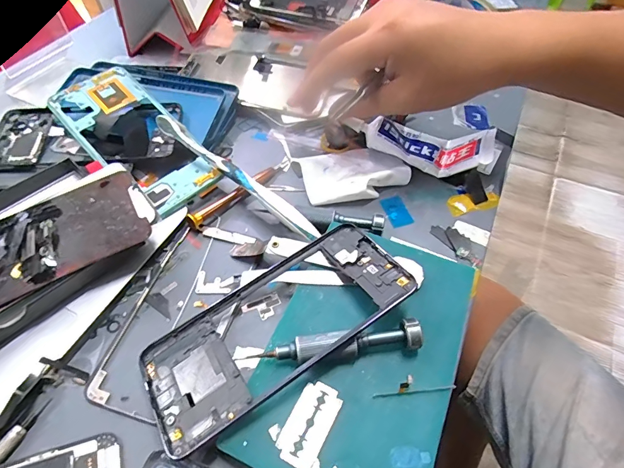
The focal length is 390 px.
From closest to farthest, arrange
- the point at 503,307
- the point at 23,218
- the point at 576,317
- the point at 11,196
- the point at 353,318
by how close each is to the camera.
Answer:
the point at 353,318 < the point at 23,218 < the point at 11,196 < the point at 503,307 < the point at 576,317

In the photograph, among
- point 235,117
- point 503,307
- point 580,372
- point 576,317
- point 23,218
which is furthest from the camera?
point 576,317

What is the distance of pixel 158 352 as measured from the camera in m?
0.24

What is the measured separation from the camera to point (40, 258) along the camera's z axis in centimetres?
25.0

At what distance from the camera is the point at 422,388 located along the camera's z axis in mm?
219

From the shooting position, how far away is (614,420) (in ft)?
1.35

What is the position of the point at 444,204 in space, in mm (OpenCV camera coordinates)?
(110, -25, 324)

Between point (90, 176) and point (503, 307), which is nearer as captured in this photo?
point (90, 176)

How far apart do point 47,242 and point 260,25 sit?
0.35 m

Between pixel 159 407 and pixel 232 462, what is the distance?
0.168ft

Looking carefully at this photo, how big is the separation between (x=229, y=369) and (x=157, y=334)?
0.215 ft

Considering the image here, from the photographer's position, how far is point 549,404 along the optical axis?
1.419ft

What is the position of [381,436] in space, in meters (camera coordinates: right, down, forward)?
(0.037, 0.107, 0.205)

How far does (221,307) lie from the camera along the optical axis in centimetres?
25.4

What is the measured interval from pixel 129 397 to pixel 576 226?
1.33 meters

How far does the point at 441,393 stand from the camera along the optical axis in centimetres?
21.7

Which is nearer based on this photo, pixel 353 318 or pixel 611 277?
pixel 353 318

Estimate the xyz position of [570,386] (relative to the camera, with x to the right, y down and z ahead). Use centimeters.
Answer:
(28.7, 16.9, 43.2)

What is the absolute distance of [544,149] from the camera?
1.39 meters

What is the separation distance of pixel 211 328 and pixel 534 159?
1457 mm

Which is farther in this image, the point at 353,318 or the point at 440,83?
the point at 440,83

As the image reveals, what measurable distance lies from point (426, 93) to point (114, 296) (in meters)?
0.26

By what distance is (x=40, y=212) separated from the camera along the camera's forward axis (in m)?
0.27
